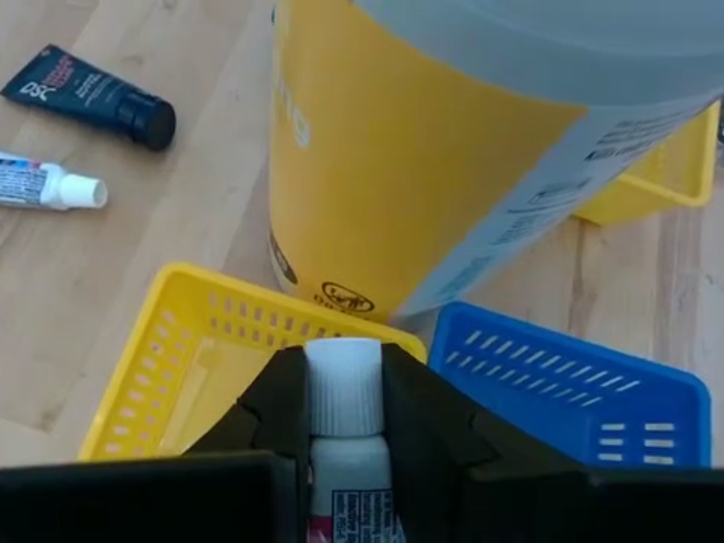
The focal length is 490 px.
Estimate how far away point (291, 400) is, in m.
0.077
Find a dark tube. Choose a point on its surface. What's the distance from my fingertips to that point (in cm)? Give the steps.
Where the fingertips would meet: at (344, 362), depth ≈ 11.0 cm
Dark tube: at (59, 83), depth ≈ 27.8 cm
Forward = object depth − fingertip depth = 27.8 − 11.0 = 16.8 cm
Right of the fingertips ≈ -14.8 cm
Down from the fingertips ≈ -13.0 cm
Distance = √(forward² + right² + down²) = √(16.8² + (-14.8)² + (-13.0)²) = 25.9 cm
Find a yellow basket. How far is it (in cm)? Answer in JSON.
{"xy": [216, 323], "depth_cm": 23.0}
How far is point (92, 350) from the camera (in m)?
0.242
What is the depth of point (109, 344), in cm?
24.3
